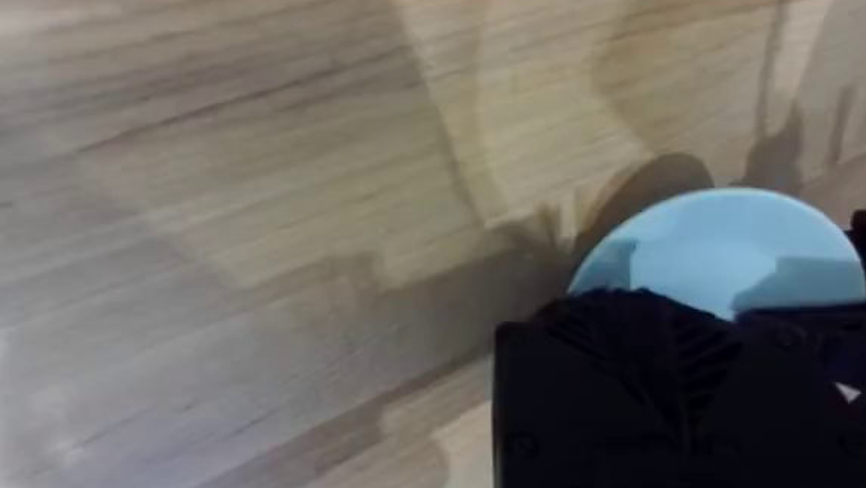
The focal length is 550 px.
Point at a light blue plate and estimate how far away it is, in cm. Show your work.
Position in the image: (735, 249)
Edge pixels: (578, 273), (845, 237)
Span in pixels = sqrt((845 - 578)^2 + (273 - 237)^2) = 269 px
Real span ≈ 10.3 cm
Distance = focal length * real span / span in pixels = 550 * 10.3 / 269 = 21.1 cm
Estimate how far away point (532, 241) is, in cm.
18.6
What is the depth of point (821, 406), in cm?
13.3
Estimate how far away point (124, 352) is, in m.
0.12
